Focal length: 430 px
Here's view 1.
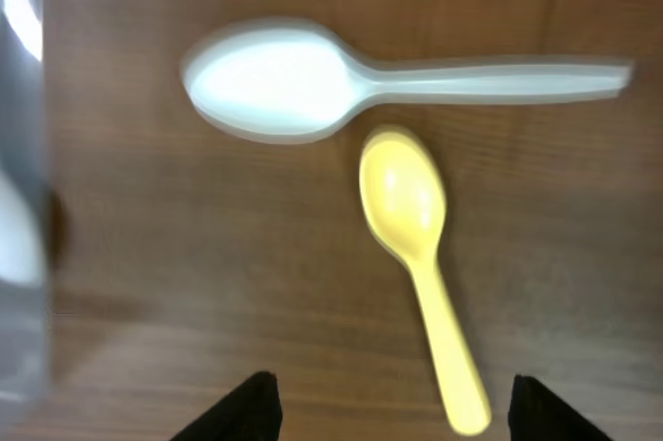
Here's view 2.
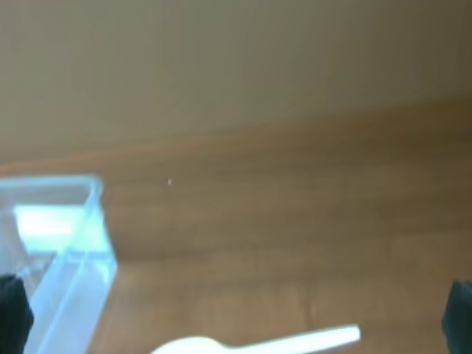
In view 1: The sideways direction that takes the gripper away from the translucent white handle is left.
